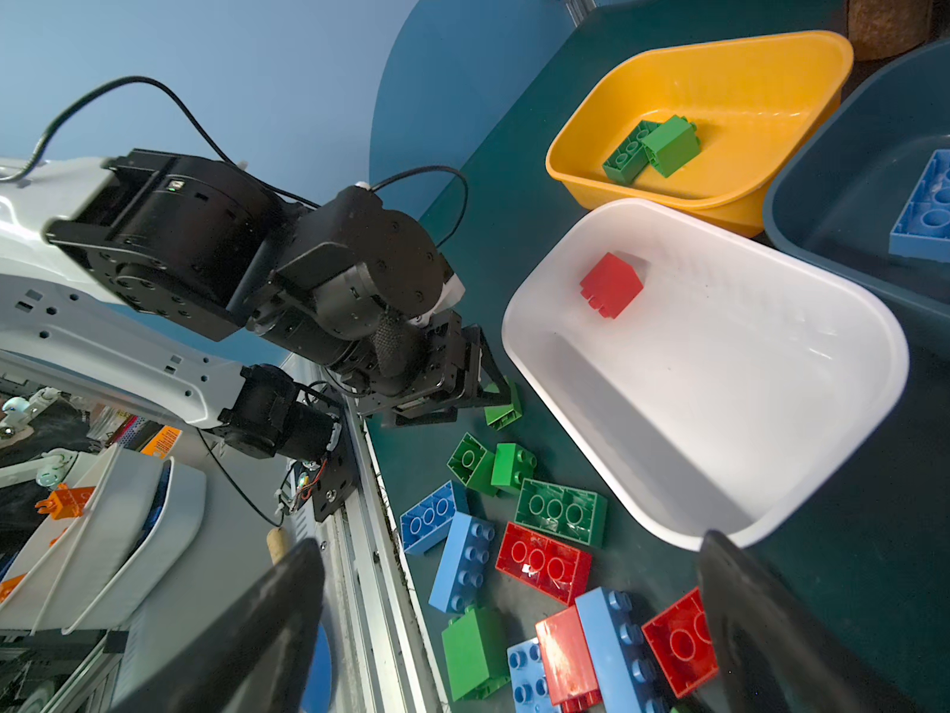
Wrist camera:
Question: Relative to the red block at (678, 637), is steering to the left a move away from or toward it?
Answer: Away from.

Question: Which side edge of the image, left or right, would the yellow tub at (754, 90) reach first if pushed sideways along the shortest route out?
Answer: Right.

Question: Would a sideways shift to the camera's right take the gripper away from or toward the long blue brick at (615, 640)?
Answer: Toward.

